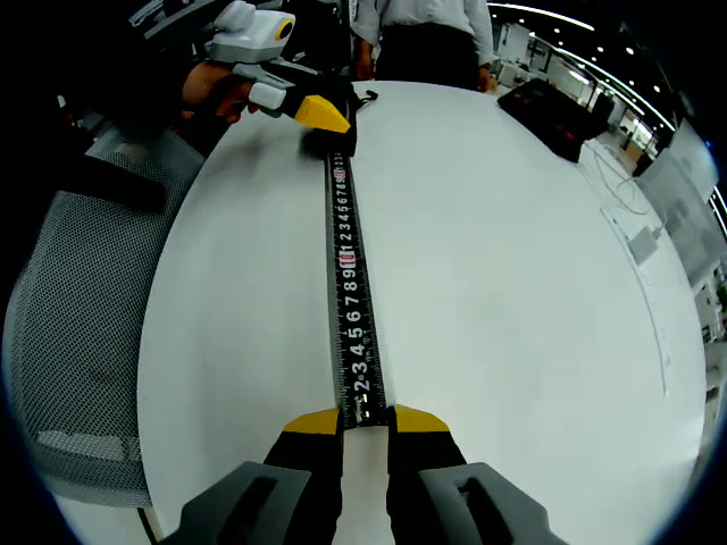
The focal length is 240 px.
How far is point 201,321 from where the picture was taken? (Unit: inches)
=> 6.1 inches
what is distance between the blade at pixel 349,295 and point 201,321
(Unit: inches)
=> 4.7 inches
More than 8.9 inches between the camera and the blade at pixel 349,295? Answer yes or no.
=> no
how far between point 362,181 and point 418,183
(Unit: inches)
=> 2.1 inches
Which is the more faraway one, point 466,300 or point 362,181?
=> point 362,181
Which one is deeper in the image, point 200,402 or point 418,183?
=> point 418,183
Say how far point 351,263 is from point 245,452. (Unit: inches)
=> 5.7 inches
